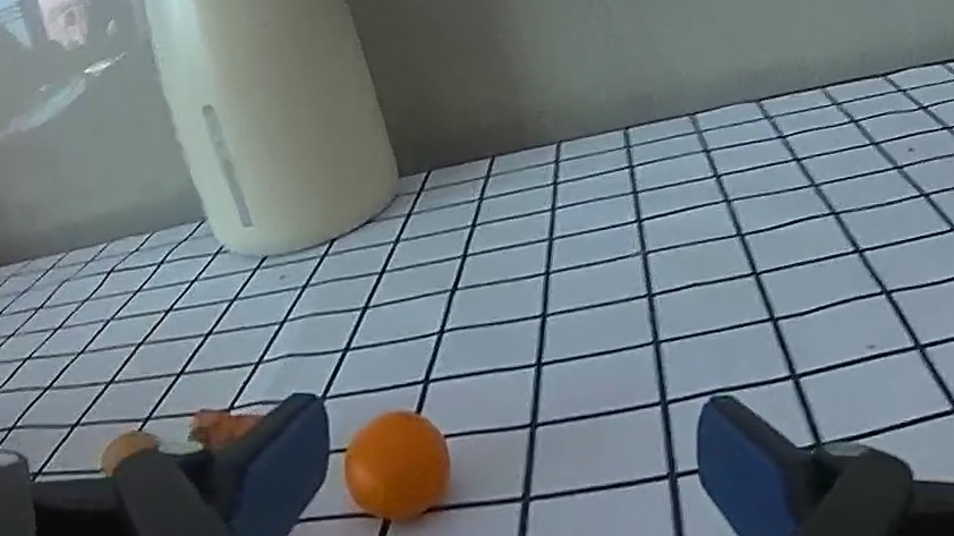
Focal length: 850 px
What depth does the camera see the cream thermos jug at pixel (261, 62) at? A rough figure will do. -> 0.48 m.
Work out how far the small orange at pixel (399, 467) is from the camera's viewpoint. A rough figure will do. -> 0.26 m.
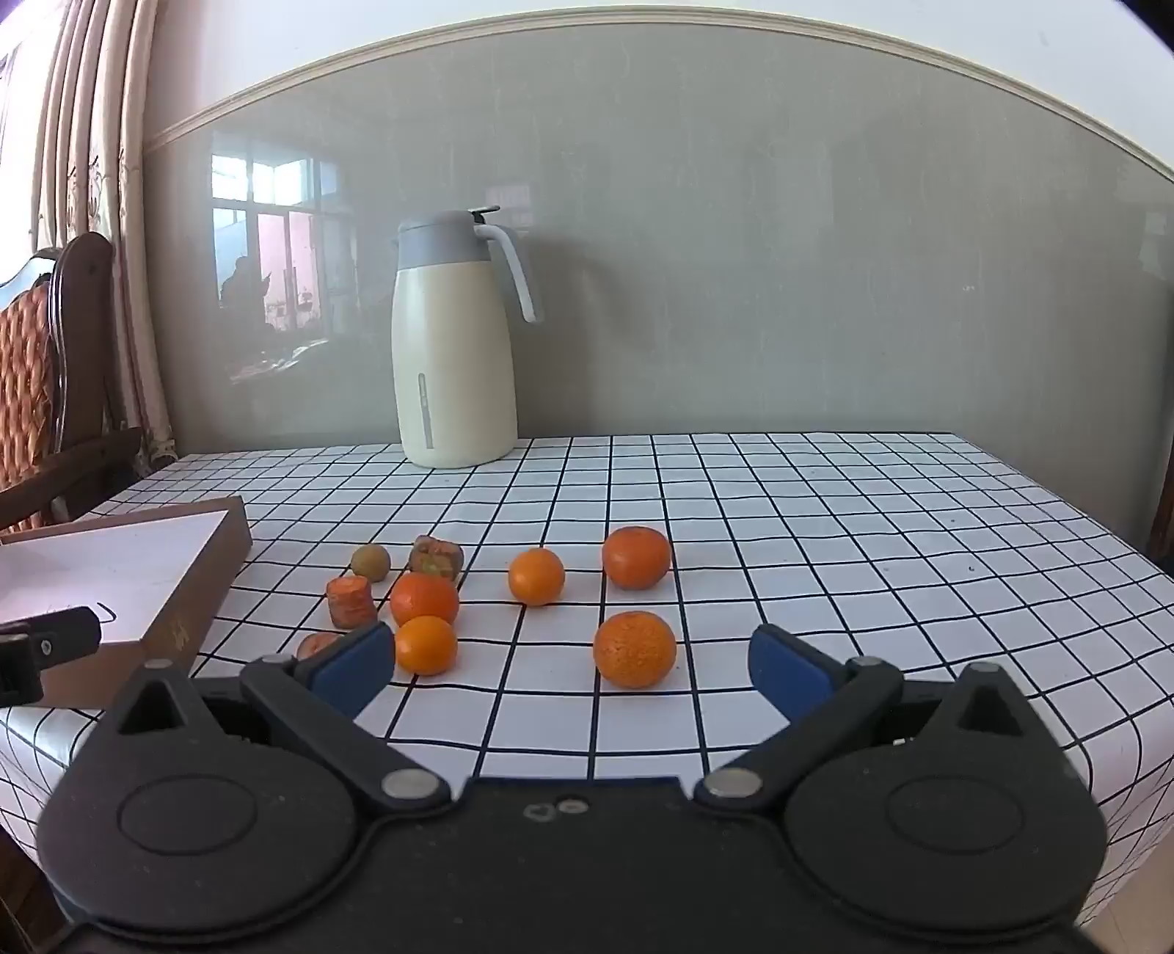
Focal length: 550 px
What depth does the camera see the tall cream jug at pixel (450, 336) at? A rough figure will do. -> 0.53 m.
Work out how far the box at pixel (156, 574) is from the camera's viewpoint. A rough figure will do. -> 0.36 m.
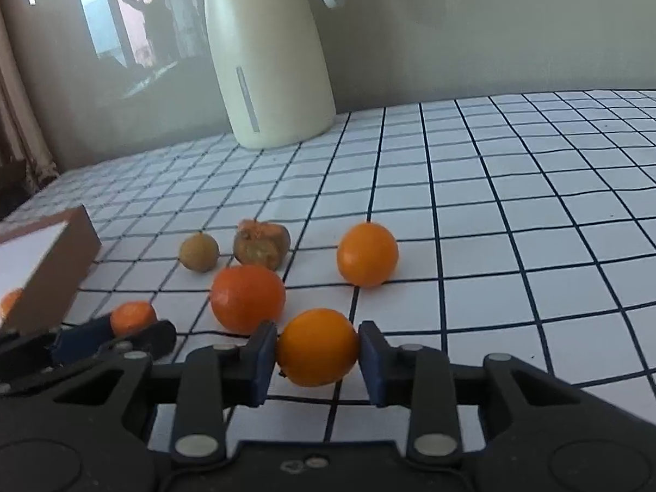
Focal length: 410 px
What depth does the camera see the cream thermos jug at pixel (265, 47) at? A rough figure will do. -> 0.41 m.
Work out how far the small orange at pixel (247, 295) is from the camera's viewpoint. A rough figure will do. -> 0.20 m.
